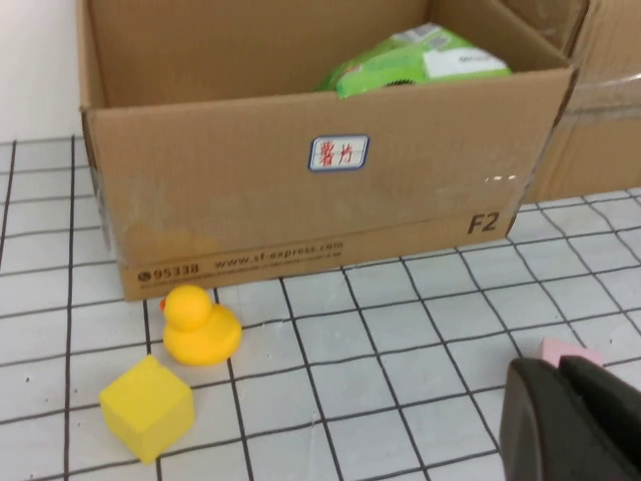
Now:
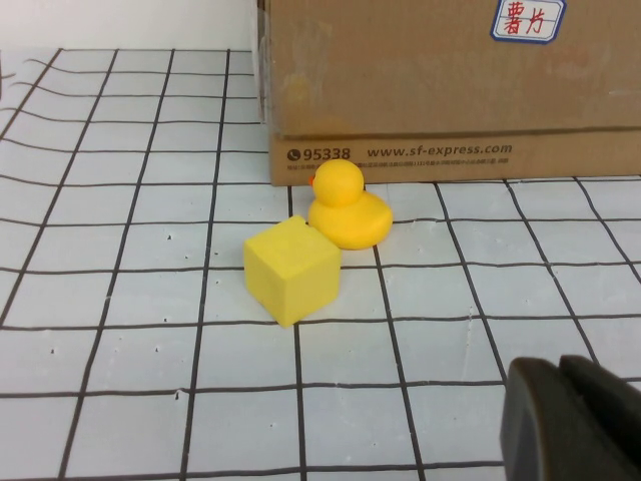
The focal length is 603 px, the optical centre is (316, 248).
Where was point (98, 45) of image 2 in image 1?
out of view
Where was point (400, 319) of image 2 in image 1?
[252, 436]
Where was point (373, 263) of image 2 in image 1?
[227, 377]
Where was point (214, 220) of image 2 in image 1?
[71, 352]
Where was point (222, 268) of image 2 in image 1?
[83, 406]
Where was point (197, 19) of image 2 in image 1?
[36, 112]
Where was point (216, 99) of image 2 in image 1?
[64, 201]
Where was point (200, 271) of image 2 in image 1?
[61, 414]
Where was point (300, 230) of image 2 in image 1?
[153, 374]
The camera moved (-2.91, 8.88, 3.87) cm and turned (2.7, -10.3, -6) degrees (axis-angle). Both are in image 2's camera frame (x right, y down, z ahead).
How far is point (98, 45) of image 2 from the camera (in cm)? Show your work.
In image 1: out of view, so can't triangulate
Depth by eye ≈ 54.1 cm
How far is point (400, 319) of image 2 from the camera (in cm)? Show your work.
In image 1: (252, 436)
Lens distortion: small
Without the rotation = (252, 436) rotated by (-2.7, 10.3, 6) degrees = (339, 464)
Disparity in y = 464 - 319 = 145 px
Pixels from centre = 464 - 248 = 216 px
Depth = (focal length · move down - pixels from centre · move ahead) / disparity = (603 · 8.88 - 216 · 3.87) / 145 = (5354.64 - 835.92) / 145 = 4518.72 / 145 = 31.2 cm
